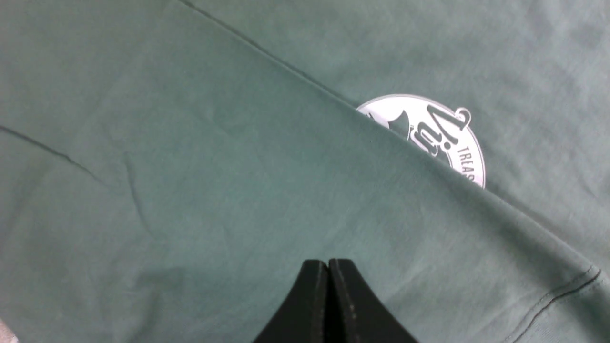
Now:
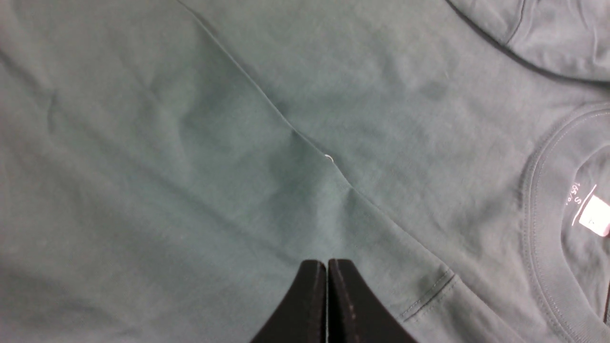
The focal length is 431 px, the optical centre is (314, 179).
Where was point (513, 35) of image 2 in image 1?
out of view
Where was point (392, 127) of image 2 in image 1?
[538, 77]
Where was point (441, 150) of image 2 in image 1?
[595, 104]
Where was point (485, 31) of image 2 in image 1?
out of view
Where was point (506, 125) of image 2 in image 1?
out of view
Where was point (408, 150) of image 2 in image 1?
[556, 103]
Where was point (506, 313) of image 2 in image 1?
out of view
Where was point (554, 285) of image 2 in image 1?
out of view
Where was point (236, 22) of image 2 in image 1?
out of view
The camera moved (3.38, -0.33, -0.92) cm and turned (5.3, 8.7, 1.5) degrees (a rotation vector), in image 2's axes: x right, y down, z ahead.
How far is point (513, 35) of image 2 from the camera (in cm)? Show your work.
In image 1: out of view, so can't triangulate
Estimated depth ≈ 28.3 cm
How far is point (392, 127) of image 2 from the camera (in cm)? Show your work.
In image 1: (538, 77)
Lens distortion: small
Without the rotation = (538, 77) rotated by (-5.3, -8.7, -1.5) degrees = (455, 119)
Shift in x = 455 - 392 = 63 px
Pixels from centre = 455 - 314 = 141 px
Depth = (focal length · move right - pixels from centre · move ahead) / shift = (431 · 3.38 - 141 · (-0.92)) / 63 = (1456.78 - (-129.72)) / 63 = 1586.5 / 63 = 25.2 cm
